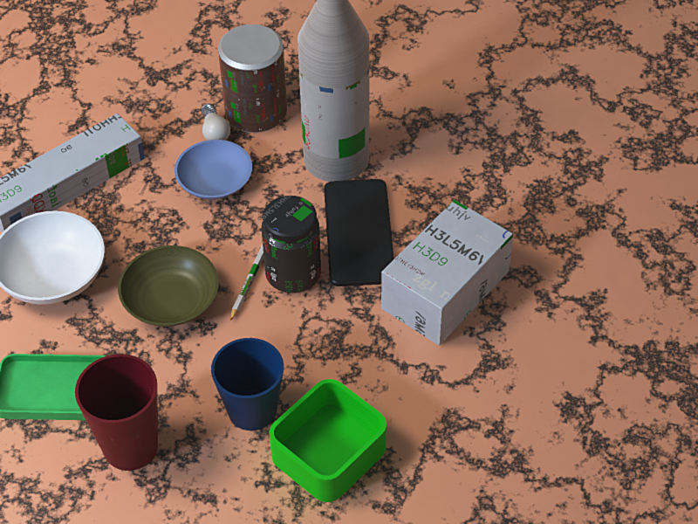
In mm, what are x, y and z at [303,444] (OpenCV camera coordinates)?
(-45, 181, 1428)

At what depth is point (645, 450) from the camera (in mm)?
1424

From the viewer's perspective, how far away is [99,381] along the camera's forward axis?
1384 millimetres

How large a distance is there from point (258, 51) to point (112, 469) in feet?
1.652

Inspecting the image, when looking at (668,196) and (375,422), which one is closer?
(375,422)

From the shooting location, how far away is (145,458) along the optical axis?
55.34 inches

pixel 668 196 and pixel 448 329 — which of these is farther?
pixel 668 196

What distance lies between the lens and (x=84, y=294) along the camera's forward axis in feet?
5.086

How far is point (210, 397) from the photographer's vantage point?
4.814 ft

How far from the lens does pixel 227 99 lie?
1.668 metres

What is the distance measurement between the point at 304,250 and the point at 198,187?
0.207 meters

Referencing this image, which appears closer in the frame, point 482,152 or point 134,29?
point 482,152

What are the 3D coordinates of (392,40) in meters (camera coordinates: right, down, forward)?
(0.054, -0.275, 1.790)

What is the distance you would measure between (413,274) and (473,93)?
34.2 cm

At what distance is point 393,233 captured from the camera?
159.9 centimetres

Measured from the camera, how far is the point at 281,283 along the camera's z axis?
153.1cm

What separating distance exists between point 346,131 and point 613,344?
36.9 centimetres
